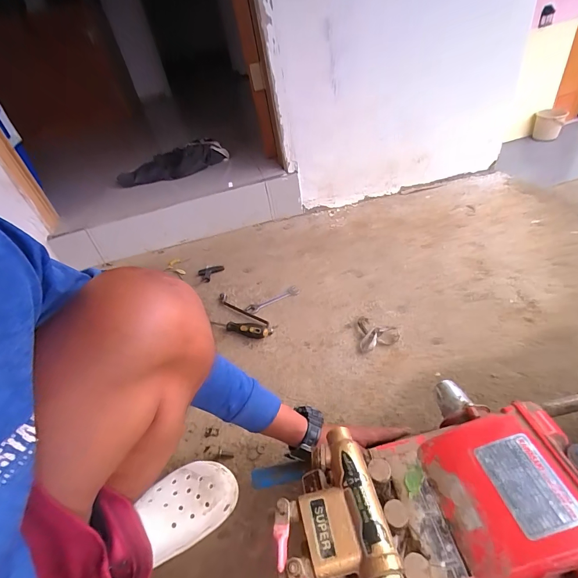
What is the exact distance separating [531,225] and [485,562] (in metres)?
1.086

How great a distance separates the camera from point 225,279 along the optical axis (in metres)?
1.029

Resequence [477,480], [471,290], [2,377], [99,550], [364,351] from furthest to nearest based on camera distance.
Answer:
[471,290] → [364,351] → [477,480] → [99,550] → [2,377]

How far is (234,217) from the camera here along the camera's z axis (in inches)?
49.97

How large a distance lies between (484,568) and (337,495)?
0.142 m

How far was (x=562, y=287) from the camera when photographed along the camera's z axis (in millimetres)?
876

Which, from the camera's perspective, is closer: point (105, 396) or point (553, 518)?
point (105, 396)

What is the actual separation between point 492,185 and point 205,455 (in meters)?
1.369

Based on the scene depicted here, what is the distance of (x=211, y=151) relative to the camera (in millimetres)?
1328

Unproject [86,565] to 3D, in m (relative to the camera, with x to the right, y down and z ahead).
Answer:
(-0.169, 0.231, 0.290)

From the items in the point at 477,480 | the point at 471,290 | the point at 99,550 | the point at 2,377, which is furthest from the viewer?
the point at 471,290

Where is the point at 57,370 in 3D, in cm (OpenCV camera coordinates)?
(-16.5, 5.8, 24.9)

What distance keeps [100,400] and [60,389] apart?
0.092 feet

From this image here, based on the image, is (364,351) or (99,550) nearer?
(99,550)

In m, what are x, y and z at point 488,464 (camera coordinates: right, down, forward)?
(0.196, 0.173, 0.343)

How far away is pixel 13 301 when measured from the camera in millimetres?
255

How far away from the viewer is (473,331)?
790mm

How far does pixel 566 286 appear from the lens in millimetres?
880

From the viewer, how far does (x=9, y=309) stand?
250 mm

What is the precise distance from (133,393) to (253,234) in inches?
39.30

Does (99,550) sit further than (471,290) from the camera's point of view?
No

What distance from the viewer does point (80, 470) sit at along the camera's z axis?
271 mm

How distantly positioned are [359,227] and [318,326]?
0.466 metres
